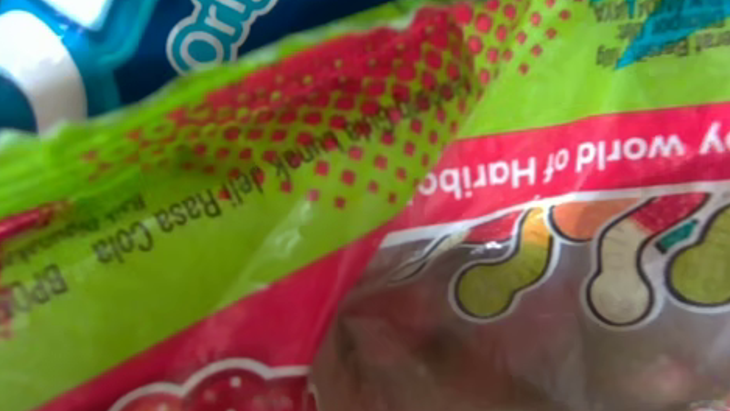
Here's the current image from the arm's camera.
Q1. How far is the spot at 506,24 located from the spot at 143,55, in centimeters? Tell me briefly.
A1. Estimated: 5.1 centimetres.

Q2. Let me know whether the spot at 632,266 is farther from the camera than 14 centimetres.
A2. Nope.

Q3. How far is the spot at 540,296 from where the picture was taken, in centimeters? Tell me briefly.
A3. Approximately 7.5 centimetres.

Q4. Tell me the distance between the camera and the spot at 679,206. (Unit: centimeters) Tell me briefly.
A4. Close to 7.3 centimetres.

Q5. Tell me the distance from the viewpoint to the spot at 506,24. (Unit: centimeters) Tell me briefly.
A5. It's roughly 7.1 centimetres from the lens.

